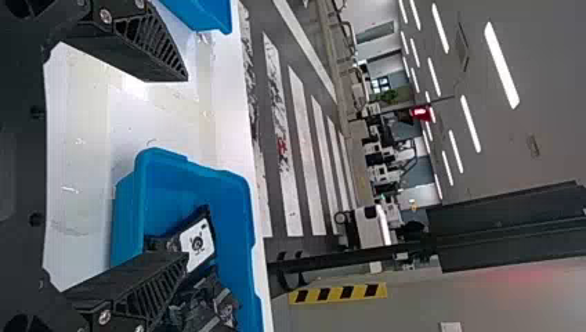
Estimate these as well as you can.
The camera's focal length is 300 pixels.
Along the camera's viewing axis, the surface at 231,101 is 71 cm out.
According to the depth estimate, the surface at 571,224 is 132 cm from the camera.
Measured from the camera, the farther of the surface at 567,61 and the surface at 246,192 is the surface at 567,61.
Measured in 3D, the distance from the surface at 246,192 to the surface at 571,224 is 153 cm.
